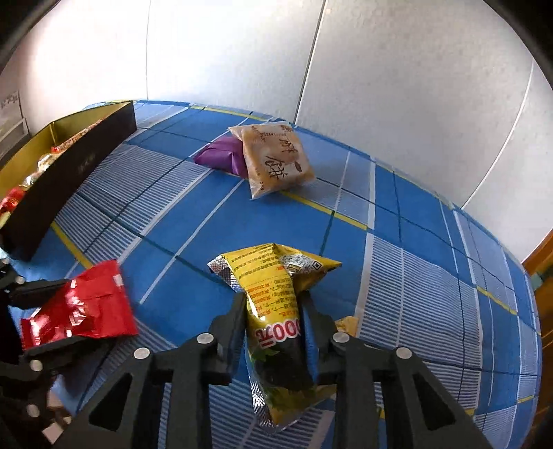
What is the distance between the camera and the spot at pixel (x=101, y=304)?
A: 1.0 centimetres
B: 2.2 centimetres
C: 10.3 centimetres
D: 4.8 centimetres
C
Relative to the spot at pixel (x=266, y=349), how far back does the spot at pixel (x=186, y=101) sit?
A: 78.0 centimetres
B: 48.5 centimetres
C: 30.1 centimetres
C
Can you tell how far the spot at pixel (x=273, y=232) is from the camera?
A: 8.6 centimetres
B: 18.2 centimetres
B
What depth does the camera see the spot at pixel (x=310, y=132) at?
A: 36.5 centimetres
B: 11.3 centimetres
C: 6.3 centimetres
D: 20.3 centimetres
A
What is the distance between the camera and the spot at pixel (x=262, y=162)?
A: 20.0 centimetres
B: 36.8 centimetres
A
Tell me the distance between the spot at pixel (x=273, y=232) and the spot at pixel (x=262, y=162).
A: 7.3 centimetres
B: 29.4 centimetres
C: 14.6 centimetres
A
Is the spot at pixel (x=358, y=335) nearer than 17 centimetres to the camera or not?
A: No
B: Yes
B
